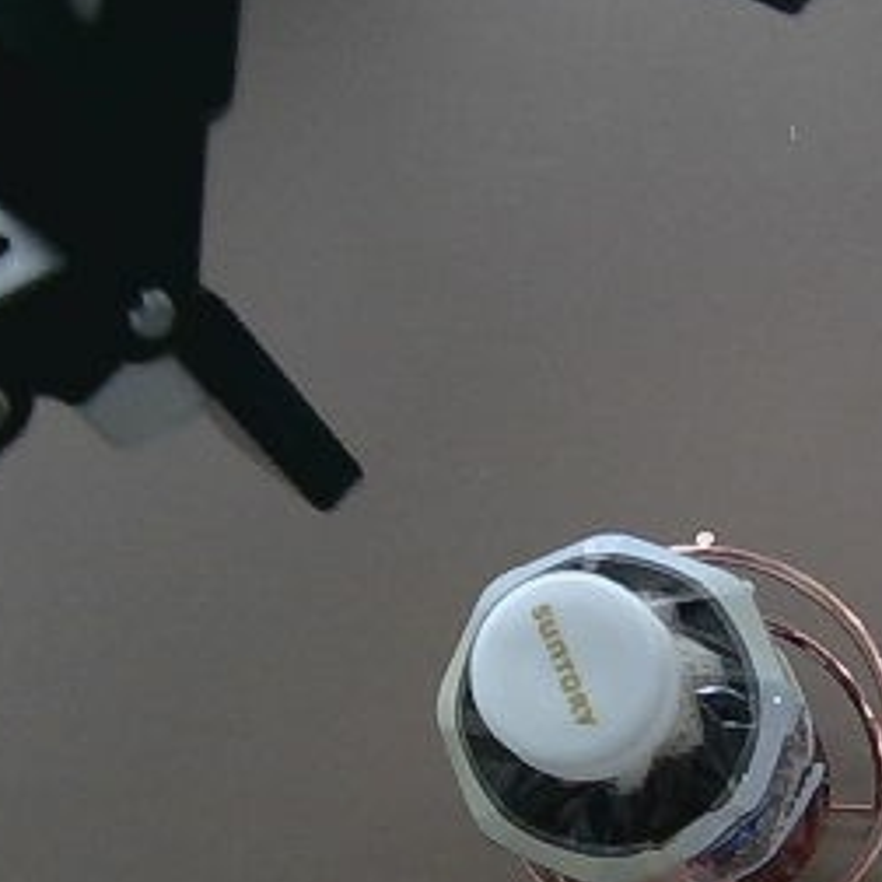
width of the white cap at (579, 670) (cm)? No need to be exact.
3 centimeters
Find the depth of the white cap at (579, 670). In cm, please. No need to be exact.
27 centimeters
